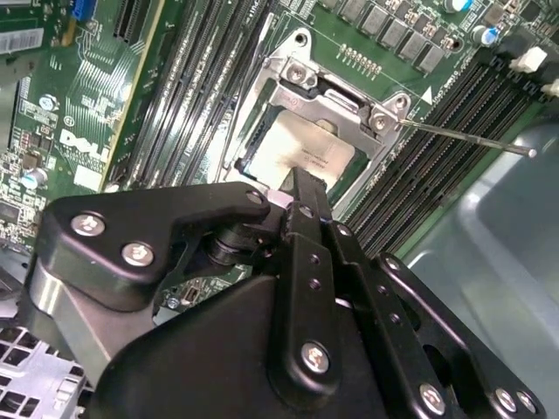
Input: Tell me which of the spot at (119, 138) and the spot at (114, 176) is more distant from the lens.
Options: the spot at (119, 138) | the spot at (114, 176)
Output: the spot at (114, 176)
Input: Depth reading at the spot at (243, 55)?
Options: 9.0cm | 15.6cm
Output: 15.6cm
Input: How far back from the lens is the spot at (510, 34)?
Options: 23.2cm | 14.6cm | 36.9cm
Output: 14.6cm
